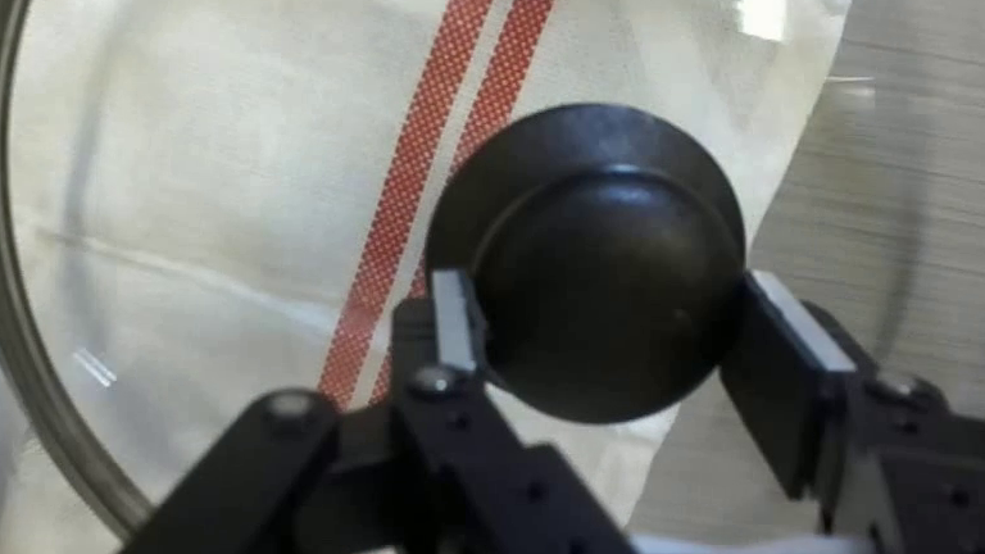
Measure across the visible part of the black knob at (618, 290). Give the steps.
Real size ≈ 5.6 cm
Edge pixels: (512, 124), (685, 395)
Apparent size = sqrt((685 - 512)^2 + (395 - 124)^2) = 322 px
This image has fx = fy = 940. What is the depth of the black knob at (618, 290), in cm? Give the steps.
Distance from the camera = focal length * real size / apparent size = 940 * 5.6 / 322 = 16.3 cm
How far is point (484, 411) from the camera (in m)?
0.119
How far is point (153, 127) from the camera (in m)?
0.229
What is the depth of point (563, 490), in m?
0.096
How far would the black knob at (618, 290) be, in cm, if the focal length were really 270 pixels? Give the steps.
Distance from the camera = focal length * real size / apparent size = 270 * 5.6 / 322 = 4.7 cm
